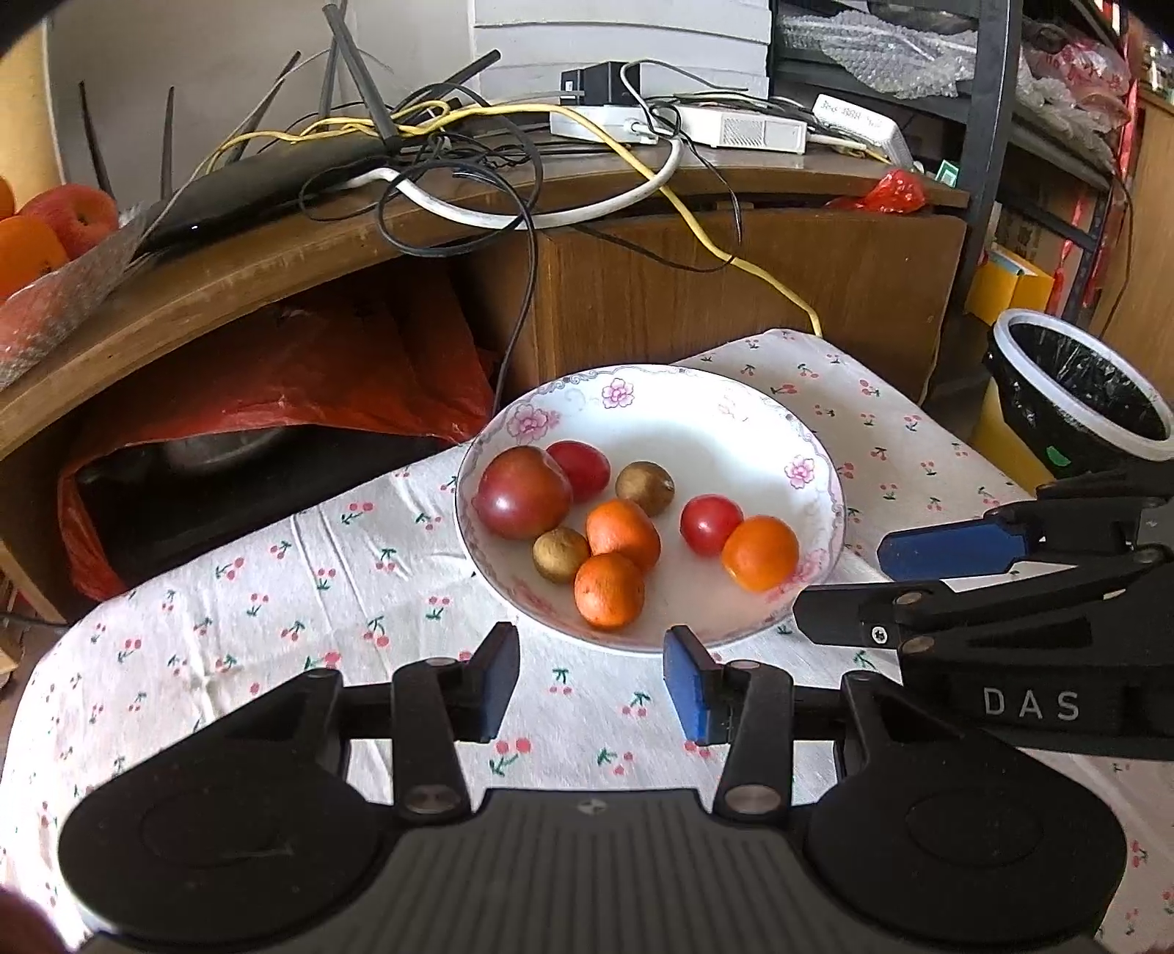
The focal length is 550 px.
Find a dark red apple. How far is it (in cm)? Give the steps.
Position in the image: (523, 492)
Edges: (483, 523), (558, 467)
Span in the image = sqrt((558 - 483)^2 + (523 - 467)^2) = 94 px
Real span: about 4.1 cm
Distance = focal length * real span / span in the image = 550 * 4.1 / 94 = 24.0 cm
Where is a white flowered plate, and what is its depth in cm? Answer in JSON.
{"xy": [715, 432], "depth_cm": 29.8}
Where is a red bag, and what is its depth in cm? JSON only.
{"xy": [376, 349], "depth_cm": 36.1}
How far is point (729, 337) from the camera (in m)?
0.37
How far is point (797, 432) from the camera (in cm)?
26.9
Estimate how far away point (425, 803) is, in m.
0.06
